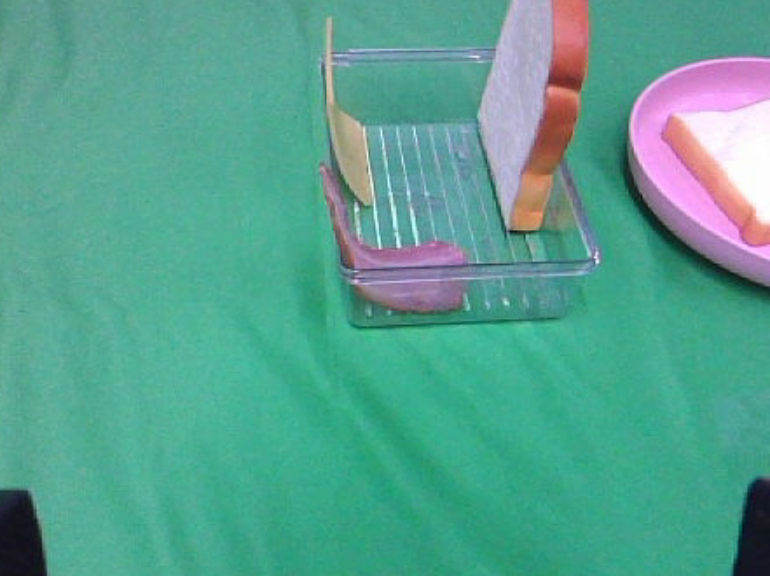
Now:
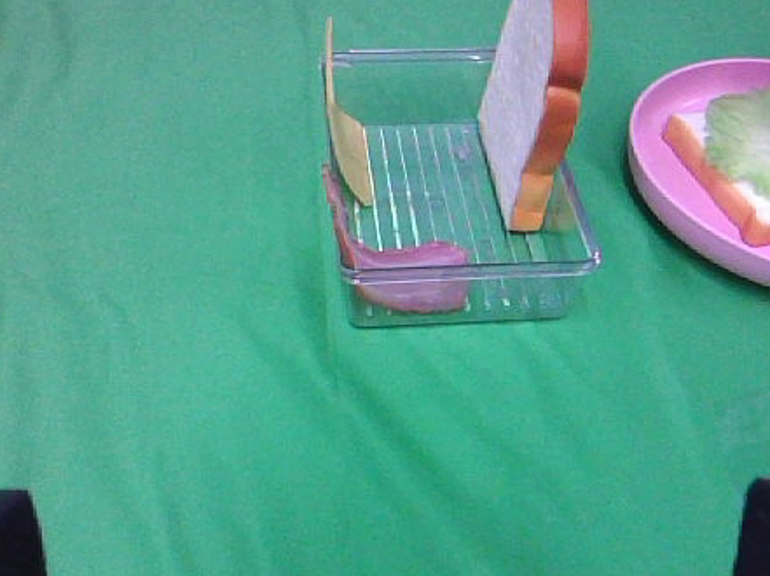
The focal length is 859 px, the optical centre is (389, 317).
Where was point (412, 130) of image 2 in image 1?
[412, 129]
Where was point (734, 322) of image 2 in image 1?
[734, 321]
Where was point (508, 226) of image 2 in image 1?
[508, 225]
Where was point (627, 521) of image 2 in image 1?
[627, 521]
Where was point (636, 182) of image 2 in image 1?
[636, 181]
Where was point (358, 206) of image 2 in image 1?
[358, 206]
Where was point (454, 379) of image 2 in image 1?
[454, 379]
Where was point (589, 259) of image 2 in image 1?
[588, 258]
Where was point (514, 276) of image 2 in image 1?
[513, 276]
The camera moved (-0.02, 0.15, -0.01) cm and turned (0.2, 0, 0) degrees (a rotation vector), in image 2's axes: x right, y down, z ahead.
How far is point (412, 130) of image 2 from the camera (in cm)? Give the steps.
Match in image 1: (412, 129)
Lens distortion: small
Corrected for the turn = (412, 129) rotated by (-0.2, 0, 0) degrees = (412, 132)
Parallax in y = 132 - 130 = 2 px, too small to triangulate
Estimated depth ≈ 56.7 cm
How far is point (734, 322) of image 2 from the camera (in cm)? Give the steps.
Match in image 1: (734, 321)
Lens distortion: small
Corrected for the turn = (734, 321) rotated by (-0.2, 0, 0) degrees = (734, 324)
Parallax in y = 324 - 322 = 2 px, too small to triangulate
Estimated depth ≈ 47.5 cm
